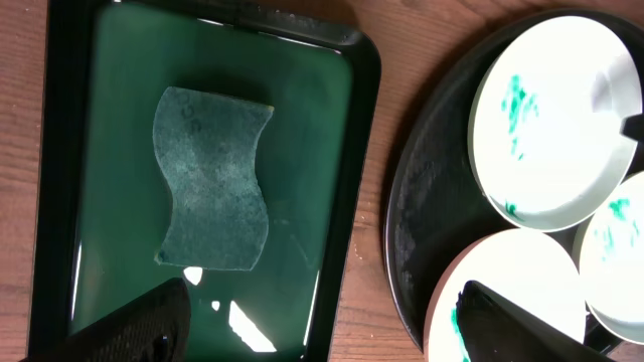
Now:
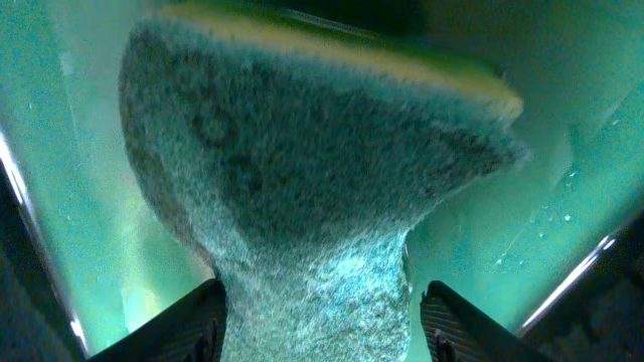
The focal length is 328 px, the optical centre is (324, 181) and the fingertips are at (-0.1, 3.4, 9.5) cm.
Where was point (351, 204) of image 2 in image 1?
[229, 135]
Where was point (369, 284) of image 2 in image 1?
[243, 185]
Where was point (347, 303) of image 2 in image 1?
[235, 195]
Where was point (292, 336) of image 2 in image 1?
[212, 207]
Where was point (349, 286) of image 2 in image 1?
[235, 183]
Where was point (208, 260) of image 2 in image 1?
[174, 178]
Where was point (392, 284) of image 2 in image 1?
[253, 187]
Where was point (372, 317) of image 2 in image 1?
[248, 205]
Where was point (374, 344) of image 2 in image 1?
[248, 222]
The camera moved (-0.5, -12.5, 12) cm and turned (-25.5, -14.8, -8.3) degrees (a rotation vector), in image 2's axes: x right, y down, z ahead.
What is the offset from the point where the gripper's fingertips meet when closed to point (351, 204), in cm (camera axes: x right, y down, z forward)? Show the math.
Same point in image 1: (229, 135)
Lens distortion: small
With the camera's turn undone = (229, 135) rotated by (25.5, 14.8, 8.3) degrees = (328, -40)
Parallax in y = -40 - 204 = -244 px
Pixels from centre = -40 - 181 = -221 px
Depth = (focal length * move down - pixels from centre * move ahead) / parallax = (328 * (-12.5) - (-221) * 12) / (-244) = (-4100 - (-2652)) / (-244) = -1448 / (-244) = 5.9 cm
Right of the camera = (x - centre x) * depth / focal length = (351 - 324) * 5.9 / 328 = 0.5 cm
Down from the camera = (y - centre y) * depth / focal length = (204 - 181) * 5.9 / 328 = 0.4 cm
Offset = (right, down, depth) - fingertips = (0.5, 0.4, 5.9) - (-0.1, 3.4, 9.5) = (0.6, -3.0, -3.6) cm
Would the fingertips close on that exact spot? no
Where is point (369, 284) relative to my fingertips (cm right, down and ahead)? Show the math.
Same point in image 1: (243, 185)
Lens distortion: small
With the camera's turn undone = (243, 185) rotated by (25.5, 14.8, 8.3) degrees = (338, 25)
Parallax in y = 25 - 284 = -259 px
Pixels from centre = 25 - 181 = -156 px
Depth = (focal length * move down - pixels from centre * move ahead) / parallax = (328 * (-12.5) - (-156) * 12) / (-259) = (-4100 - (-1872)) / (-259) = -2228 / (-259) = 8.6 cm
Right of the camera = (x - centre x) * depth / focal length = (369 - 324) * 8.6 / 328 = 1.2 cm
Down from the camera = (y - centre y) * depth / focal length = (284 - 181) * 8.6 / 328 = 2.7 cm
Offset = (right, down, depth) - fingertips = (1.2, 2.7, 8.6) - (-0.1, 3.4, 9.5) = (1.3, -0.7, -0.9) cm
Would the fingertips close on that exact spot? maybe
